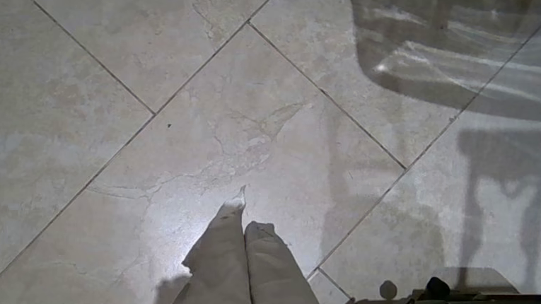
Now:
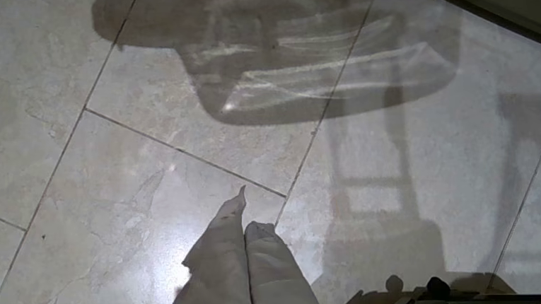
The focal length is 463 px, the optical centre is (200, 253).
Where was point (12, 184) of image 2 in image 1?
[156, 67]
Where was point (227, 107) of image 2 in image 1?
[379, 67]
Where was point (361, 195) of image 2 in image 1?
[477, 192]
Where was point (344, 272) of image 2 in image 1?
[436, 257]
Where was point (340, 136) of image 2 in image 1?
[475, 131]
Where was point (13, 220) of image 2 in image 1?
[146, 100]
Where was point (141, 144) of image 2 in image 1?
[288, 73]
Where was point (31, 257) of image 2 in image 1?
[150, 140]
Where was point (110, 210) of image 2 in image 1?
[239, 123]
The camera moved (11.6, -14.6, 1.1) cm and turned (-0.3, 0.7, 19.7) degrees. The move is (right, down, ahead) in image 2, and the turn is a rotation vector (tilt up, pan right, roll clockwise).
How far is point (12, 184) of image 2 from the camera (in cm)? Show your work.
Match in image 1: (156, 67)
Lens distortion: small
Corrected for the turn = (156, 67) rotated by (0.3, -0.7, -19.7) degrees = (89, 91)
Shift in y = 91 - 184 = -93 px
Pixels from centre = 91 - 253 = -162 px
Depth = (focal length * move down - pixels from centre * move ahead) / shift = (463 * (-14.6) - (-162) * 1.1) / (-93) = (-6759.8 - (-178.2)) / (-93) = -6581.6 / (-93) = 70.8 cm
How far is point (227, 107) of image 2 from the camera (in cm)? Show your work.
Match in image 1: (379, 67)
Lens distortion: small
Corrected for the turn = (379, 67) rotated by (0.3, -0.7, -19.7) degrees = (300, 16)
Shift in y = 16 - 107 = -91 px
Pixels from centre = 16 - 253 = -237 px
Depth = (focal length * move down - pixels from centre * move ahead) / shift = (463 * (-14.6) - (-237) * 1.1) / (-91) = (-6759.8 - (-260.7)) / (-91) = -6499.1 / (-91) = 71.4 cm
